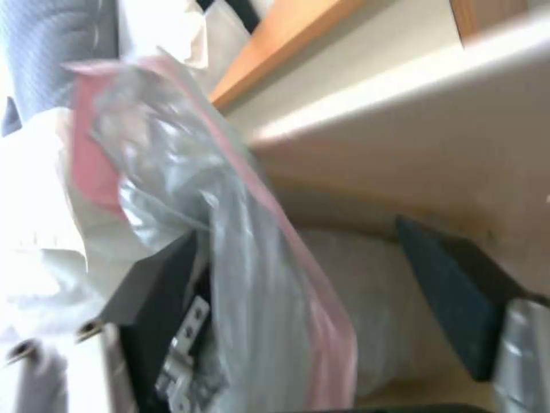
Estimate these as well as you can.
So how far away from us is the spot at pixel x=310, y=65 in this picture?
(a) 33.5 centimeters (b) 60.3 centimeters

a

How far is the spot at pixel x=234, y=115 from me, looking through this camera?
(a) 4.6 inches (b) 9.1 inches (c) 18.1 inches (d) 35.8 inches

c

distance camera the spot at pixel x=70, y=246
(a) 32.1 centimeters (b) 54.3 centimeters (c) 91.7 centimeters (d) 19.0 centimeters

a

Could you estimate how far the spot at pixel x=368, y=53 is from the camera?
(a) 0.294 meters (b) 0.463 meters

a

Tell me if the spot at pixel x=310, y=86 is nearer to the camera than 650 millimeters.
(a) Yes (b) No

a

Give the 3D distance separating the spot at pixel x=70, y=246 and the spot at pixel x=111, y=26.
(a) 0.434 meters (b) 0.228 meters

a

